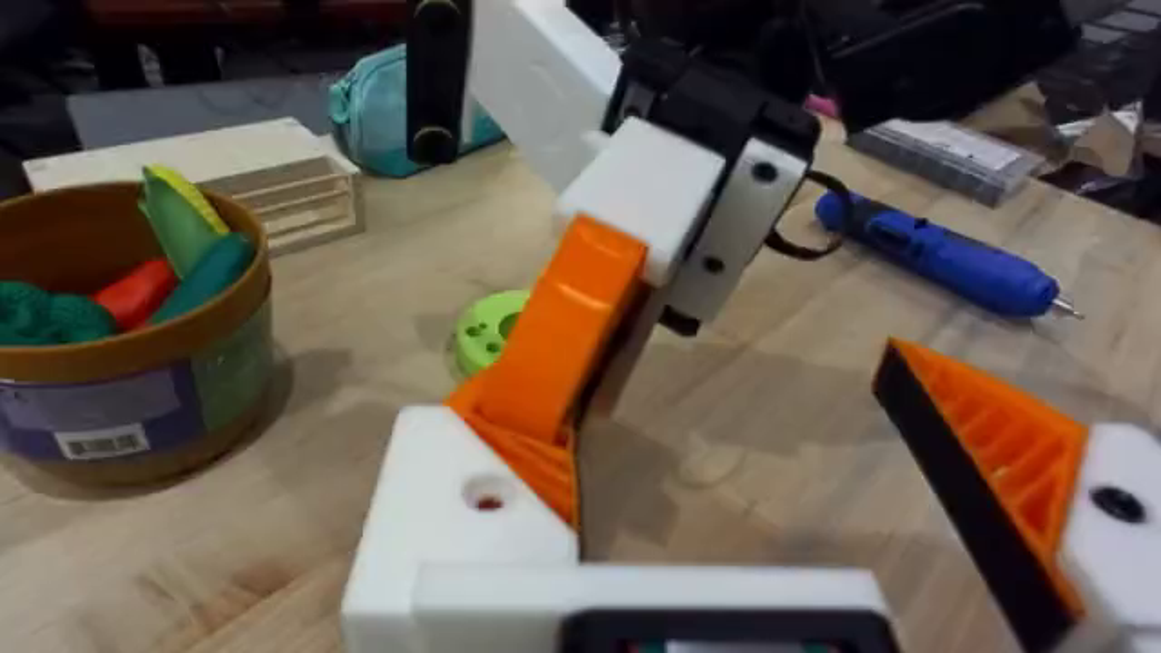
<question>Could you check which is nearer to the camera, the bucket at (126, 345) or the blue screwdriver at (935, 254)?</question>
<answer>The bucket</answer>
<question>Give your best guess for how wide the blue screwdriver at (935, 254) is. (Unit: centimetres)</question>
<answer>4.5 centimetres</answer>
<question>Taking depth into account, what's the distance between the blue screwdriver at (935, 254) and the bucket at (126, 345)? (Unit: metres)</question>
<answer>0.572 metres</answer>
